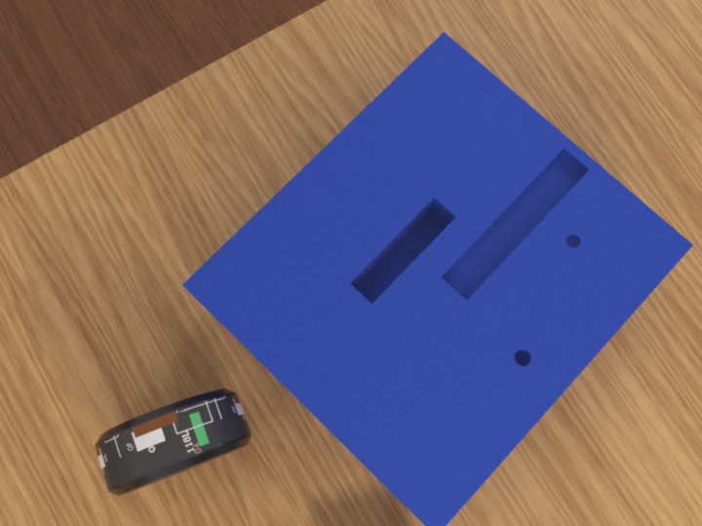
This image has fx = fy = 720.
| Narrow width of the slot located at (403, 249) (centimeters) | 1.7 cm |
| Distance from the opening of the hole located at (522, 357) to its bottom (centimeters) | 0.8 cm |
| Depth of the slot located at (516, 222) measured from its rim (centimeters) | 0.7 cm |
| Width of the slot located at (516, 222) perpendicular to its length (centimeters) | 2.0 cm |
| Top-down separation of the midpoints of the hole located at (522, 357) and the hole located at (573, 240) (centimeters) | 7.4 cm |
